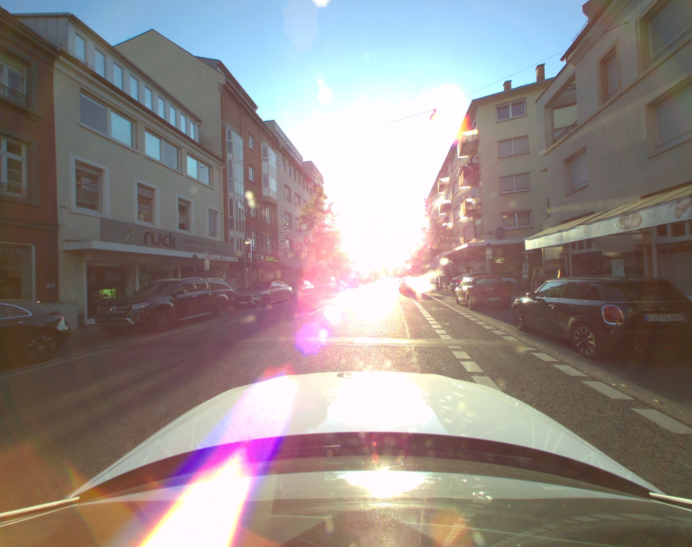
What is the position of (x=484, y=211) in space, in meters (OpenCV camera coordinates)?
(12.06, -5.36, 22.76)

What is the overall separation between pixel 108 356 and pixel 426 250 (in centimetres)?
2208

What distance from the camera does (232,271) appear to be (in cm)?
2034

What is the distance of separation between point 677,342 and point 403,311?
857 cm

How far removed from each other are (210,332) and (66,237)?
22.0ft

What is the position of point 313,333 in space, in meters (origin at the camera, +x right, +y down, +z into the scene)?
(-0.89, 1.67, 7.56)

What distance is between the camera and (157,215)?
1410cm

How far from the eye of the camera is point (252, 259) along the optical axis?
22795mm

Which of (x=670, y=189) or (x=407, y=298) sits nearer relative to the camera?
(x=670, y=189)

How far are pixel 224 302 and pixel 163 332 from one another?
3.52 m

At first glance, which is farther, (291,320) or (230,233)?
(230,233)

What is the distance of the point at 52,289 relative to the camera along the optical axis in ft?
32.1

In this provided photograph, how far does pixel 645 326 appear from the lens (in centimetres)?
413

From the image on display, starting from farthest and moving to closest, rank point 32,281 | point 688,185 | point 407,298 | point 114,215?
1. point 407,298
2. point 114,215
3. point 32,281
4. point 688,185

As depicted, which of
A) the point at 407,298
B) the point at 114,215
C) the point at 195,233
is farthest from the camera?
the point at 407,298

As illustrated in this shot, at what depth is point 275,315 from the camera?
12.8 meters

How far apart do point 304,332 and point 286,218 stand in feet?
82.3

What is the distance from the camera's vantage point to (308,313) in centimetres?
1286

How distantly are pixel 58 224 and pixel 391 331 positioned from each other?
40.6 ft

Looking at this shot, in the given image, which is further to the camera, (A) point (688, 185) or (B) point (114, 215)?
(B) point (114, 215)

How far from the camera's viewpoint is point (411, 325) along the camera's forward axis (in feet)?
28.3

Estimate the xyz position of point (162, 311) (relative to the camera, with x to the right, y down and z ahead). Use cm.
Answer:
(-625, 127, 935)

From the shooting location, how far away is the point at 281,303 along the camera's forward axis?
1756 cm
